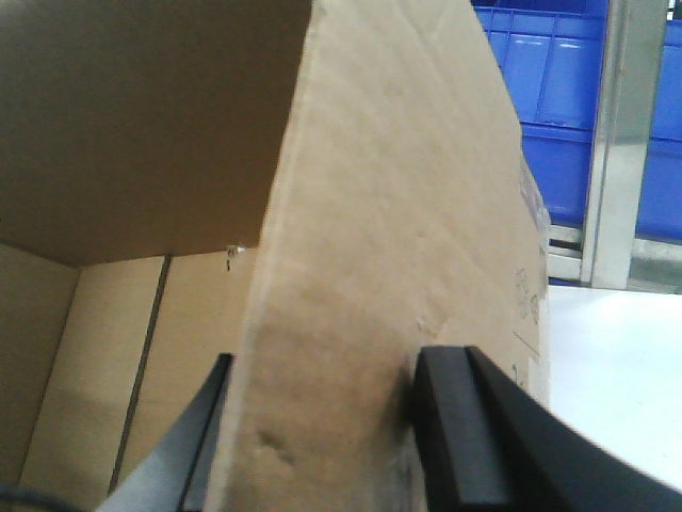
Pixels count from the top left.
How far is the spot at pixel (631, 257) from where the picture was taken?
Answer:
799 mm.
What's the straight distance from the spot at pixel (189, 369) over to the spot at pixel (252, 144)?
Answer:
199 mm.
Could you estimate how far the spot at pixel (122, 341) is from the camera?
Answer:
412 mm.
